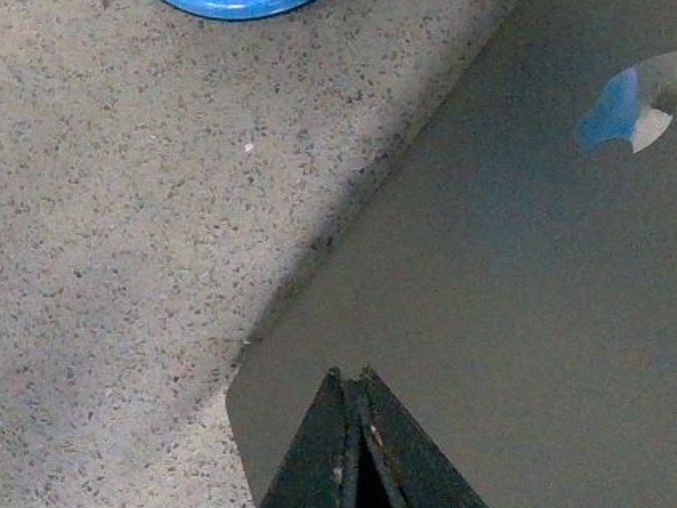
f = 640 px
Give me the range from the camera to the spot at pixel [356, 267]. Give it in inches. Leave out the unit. 10
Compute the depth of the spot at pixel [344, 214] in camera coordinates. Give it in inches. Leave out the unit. 10
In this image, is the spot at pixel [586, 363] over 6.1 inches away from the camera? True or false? true
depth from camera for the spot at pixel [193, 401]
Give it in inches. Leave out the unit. 10
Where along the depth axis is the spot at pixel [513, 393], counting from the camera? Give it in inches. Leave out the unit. 9
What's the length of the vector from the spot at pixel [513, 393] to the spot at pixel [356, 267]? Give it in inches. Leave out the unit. 3
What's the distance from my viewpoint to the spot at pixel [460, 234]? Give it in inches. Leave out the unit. 10
